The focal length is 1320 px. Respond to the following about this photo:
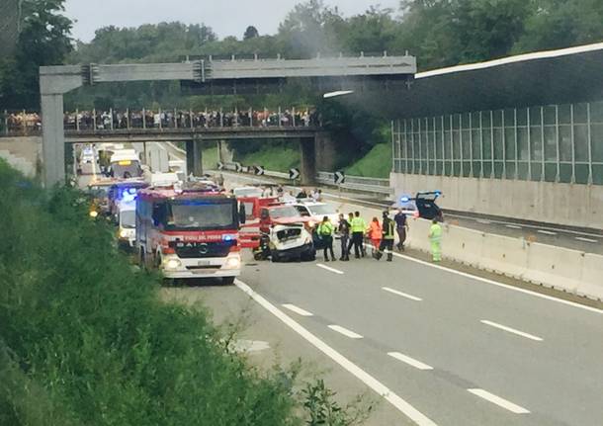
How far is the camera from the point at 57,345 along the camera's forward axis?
12531 mm

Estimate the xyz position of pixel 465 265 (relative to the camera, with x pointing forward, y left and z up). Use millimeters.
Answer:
(39250, -4881, -1563)

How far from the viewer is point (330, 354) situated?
21469 millimetres

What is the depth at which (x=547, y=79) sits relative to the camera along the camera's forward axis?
2130 inches

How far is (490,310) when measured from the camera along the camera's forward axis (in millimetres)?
27609

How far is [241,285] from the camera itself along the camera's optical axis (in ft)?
115

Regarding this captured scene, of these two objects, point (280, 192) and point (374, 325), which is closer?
point (374, 325)

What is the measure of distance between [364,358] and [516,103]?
42243 mm

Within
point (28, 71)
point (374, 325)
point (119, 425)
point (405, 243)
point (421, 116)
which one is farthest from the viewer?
point (421, 116)

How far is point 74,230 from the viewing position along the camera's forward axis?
26.3 meters

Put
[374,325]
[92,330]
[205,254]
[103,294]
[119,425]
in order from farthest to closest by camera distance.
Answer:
[205,254] → [374,325] → [103,294] → [92,330] → [119,425]

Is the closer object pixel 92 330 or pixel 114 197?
pixel 92 330

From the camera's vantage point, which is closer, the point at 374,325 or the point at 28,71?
the point at 374,325

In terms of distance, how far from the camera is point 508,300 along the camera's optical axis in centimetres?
2944

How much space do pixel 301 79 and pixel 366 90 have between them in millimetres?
3884

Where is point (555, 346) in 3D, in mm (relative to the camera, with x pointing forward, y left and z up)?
(21953, -4231, -2227)

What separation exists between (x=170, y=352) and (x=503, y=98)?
164 feet

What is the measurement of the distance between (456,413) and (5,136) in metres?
50.9

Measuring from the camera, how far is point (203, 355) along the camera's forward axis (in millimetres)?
12750

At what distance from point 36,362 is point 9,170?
28115 millimetres

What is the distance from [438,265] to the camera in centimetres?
3978

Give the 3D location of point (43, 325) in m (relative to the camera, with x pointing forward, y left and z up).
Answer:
(13.55, 2.65, -1.16)

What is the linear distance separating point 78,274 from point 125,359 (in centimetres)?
509
